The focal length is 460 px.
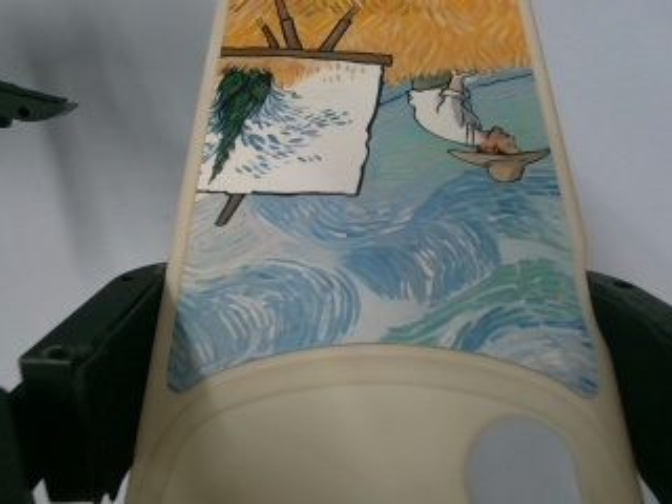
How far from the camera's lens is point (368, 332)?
8.5 centimetres

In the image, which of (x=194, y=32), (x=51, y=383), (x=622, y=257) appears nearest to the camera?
(x=51, y=383)

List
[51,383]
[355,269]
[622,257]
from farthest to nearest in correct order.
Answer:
[622,257]
[355,269]
[51,383]

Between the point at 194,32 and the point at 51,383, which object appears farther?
the point at 194,32

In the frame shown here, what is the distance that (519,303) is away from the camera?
88 millimetres

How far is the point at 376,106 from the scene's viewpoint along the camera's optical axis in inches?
4.15

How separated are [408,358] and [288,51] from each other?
7.9 cm

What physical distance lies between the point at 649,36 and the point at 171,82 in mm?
233

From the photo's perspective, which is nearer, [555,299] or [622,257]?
[555,299]

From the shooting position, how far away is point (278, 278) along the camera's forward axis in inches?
3.48

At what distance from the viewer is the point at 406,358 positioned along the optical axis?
84mm

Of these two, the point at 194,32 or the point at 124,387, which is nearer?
the point at 124,387

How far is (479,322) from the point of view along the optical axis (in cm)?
8.7

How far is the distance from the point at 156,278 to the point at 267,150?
3.6cm

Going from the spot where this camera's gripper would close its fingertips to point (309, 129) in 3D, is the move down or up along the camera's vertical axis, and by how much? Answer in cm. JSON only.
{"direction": "up", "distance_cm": 3.4}

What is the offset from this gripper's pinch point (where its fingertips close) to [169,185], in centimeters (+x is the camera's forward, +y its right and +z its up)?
(9.5, -8.2, 3.7)

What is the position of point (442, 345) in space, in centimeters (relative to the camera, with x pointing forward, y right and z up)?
(8.5, 2.0, -1.7)

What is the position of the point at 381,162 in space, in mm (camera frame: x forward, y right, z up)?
(97, 9, 19)

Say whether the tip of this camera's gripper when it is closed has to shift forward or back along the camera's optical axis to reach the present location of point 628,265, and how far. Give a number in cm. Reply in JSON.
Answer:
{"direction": "forward", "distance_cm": 6.6}

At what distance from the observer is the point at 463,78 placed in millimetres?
108

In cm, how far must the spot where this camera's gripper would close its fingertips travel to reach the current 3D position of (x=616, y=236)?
12.8

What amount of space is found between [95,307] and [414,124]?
0.07m

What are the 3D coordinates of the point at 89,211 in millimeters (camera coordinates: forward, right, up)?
(206, -114, 19)

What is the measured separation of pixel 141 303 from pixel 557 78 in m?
0.21

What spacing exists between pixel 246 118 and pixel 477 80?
2.15 inches

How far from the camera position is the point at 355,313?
86 millimetres

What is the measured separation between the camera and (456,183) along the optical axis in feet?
0.31
